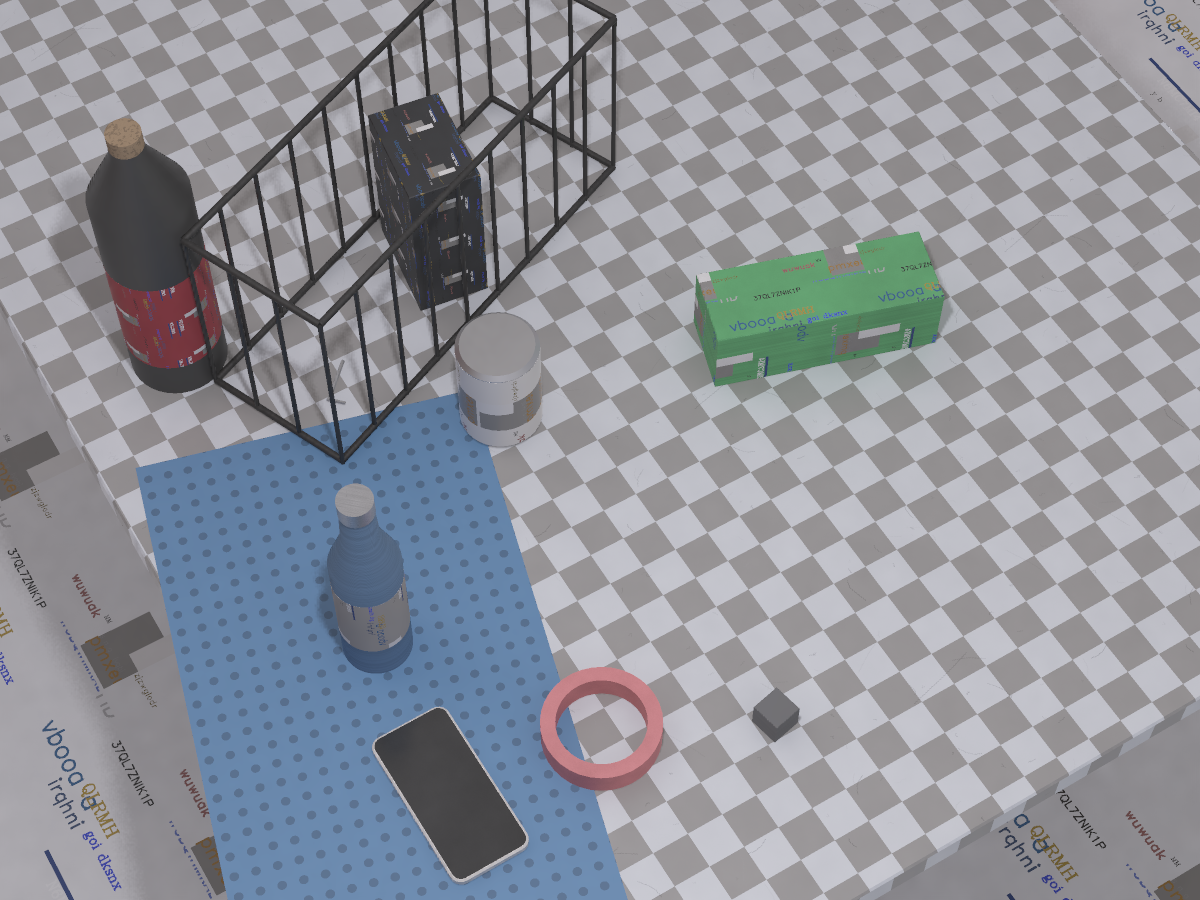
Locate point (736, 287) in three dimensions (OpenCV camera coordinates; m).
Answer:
(0.122, -0.145, 2.153)

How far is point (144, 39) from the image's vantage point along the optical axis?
240.8cm

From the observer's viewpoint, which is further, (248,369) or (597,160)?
(597,160)

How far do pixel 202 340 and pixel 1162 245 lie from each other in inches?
35.30

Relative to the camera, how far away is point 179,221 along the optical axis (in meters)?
1.997

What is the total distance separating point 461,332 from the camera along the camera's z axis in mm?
2081

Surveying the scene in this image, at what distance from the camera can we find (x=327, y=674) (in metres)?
2.026

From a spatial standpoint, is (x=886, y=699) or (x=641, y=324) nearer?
(x=886, y=699)

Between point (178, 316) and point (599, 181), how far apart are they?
1.461 feet

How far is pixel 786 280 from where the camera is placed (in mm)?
2157

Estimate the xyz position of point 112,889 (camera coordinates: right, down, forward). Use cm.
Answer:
(-53.5, 48.2, 264.5)

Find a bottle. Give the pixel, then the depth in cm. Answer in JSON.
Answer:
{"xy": [153, 262], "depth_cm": 201.6}

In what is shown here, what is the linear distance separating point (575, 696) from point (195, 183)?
0.662 m

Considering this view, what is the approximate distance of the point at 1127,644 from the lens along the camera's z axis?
6.700ft

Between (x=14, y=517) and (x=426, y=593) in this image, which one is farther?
(x=14, y=517)

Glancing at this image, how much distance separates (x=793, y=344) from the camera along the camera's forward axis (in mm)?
2155

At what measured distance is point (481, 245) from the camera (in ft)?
7.166

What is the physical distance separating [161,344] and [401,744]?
422mm
